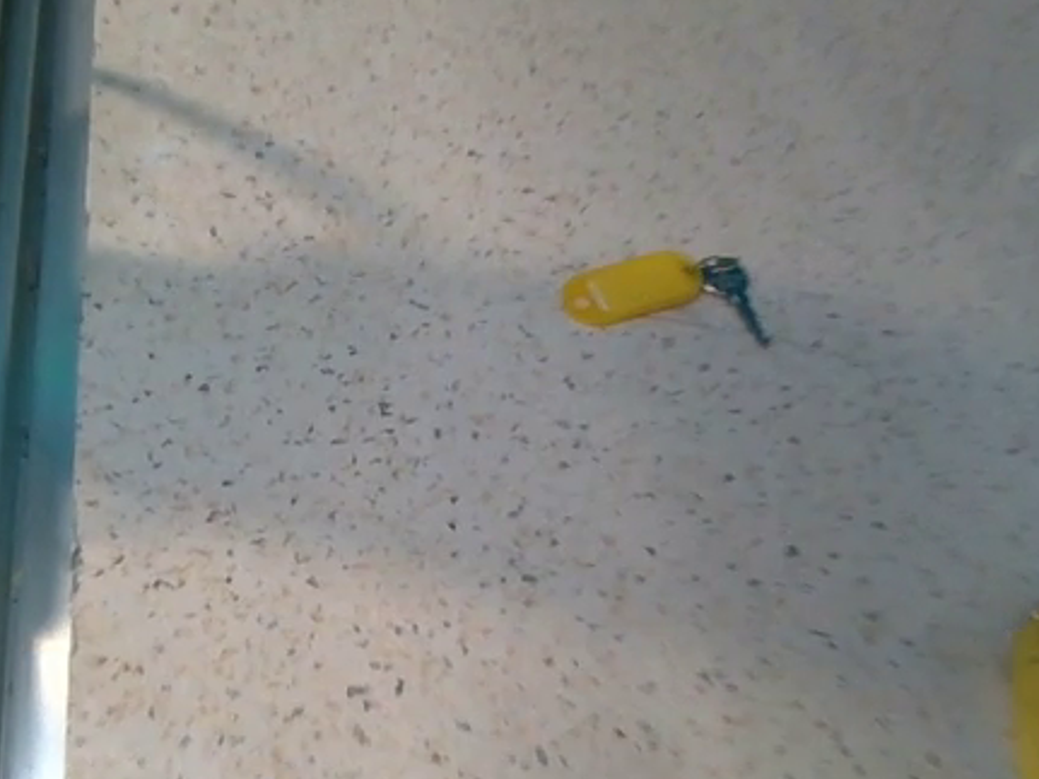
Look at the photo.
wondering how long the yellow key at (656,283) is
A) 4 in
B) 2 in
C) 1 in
B)
